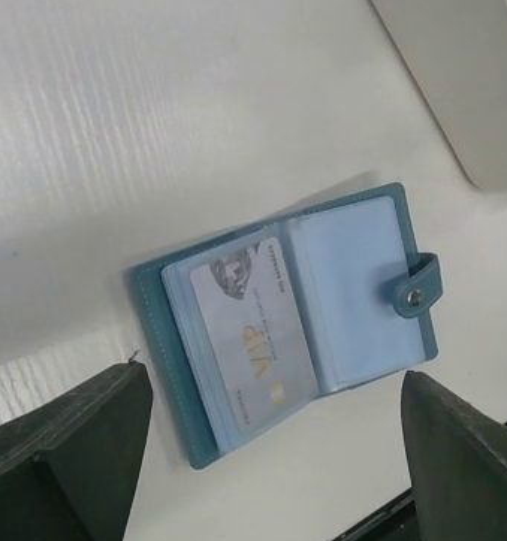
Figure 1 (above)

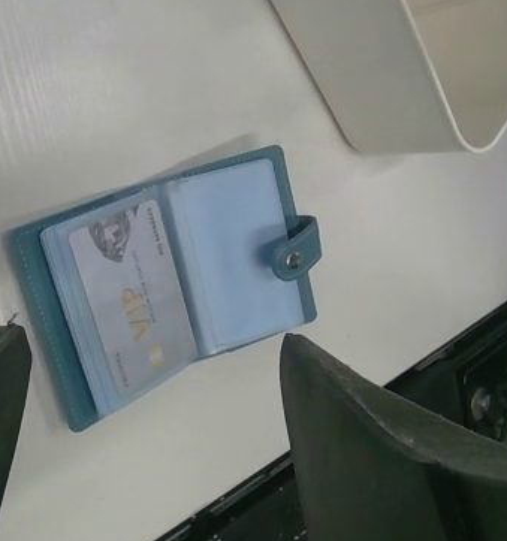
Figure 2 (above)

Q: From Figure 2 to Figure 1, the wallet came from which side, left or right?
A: left
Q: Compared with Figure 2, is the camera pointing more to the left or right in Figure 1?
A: left
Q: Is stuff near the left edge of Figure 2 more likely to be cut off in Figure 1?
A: no
